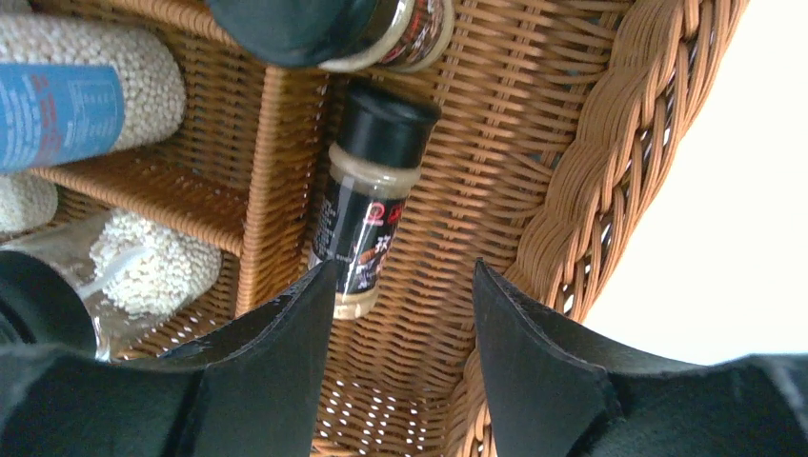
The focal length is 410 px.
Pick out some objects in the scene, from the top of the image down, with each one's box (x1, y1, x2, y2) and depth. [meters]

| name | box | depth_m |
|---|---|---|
| wicker basket | [34, 0, 746, 457] | 0.170 |
| plastic bottle with blue label | [0, 14, 185, 173] | 0.156 |
| spice jar with black lid | [309, 80, 440, 319] | 0.158 |
| clear container of white beads | [0, 172, 58, 241] | 0.243 |
| clear container of white beads | [0, 209, 221, 361] | 0.189 |

